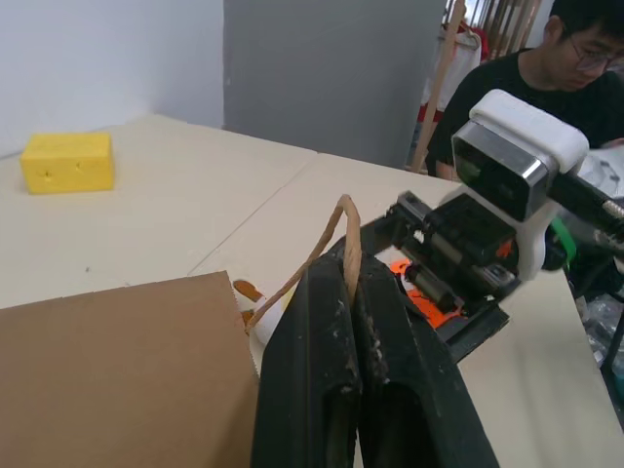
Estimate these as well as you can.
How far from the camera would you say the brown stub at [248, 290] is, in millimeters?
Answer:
approximately 351 mm
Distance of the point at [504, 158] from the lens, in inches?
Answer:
approximately 5.6 in
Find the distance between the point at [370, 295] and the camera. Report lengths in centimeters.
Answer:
approximately 7.0 cm
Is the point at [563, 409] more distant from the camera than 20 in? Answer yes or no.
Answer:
no
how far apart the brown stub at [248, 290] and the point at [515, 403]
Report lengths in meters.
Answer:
approximately 0.238 m
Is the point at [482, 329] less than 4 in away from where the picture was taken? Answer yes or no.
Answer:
no
